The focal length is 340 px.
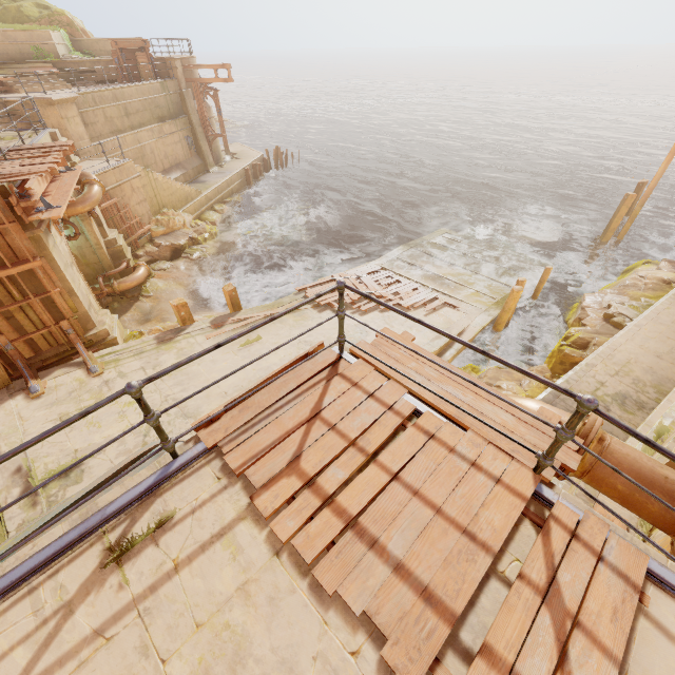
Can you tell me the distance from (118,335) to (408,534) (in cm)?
1092

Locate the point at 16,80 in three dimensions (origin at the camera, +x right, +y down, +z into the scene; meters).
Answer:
(-17.22, -13.77, 18.09)

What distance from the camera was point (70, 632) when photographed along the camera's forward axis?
213 cm

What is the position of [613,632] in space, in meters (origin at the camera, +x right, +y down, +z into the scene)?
(1.68, 1.80, 2.06)

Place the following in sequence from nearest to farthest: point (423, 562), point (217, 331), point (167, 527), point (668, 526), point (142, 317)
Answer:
point (423, 562) → point (167, 527) → point (668, 526) → point (217, 331) → point (142, 317)

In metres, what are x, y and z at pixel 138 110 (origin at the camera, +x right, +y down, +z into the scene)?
(-11.97, -13.68, 20.31)

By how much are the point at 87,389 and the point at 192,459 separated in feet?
24.7

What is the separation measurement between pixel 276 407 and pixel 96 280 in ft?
49.8

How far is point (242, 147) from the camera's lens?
33406 mm

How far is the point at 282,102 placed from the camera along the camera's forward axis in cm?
7831

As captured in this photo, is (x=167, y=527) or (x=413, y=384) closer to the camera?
(x=167, y=527)

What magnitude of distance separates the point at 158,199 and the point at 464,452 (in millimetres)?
21179

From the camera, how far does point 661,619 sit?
2.14 meters

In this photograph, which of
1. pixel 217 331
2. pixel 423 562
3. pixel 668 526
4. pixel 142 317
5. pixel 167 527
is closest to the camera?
pixel 423 562

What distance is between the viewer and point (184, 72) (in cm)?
2398

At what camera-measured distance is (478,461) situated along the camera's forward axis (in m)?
2.91

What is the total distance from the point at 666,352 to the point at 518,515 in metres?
9.38

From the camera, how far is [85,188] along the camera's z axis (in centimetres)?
1224

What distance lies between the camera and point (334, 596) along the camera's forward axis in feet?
7.39

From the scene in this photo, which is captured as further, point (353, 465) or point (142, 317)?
point (142, 317)

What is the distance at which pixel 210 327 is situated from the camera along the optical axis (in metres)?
11.4

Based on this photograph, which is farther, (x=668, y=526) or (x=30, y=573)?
(x=668, y=526)

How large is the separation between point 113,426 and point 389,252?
609 inches
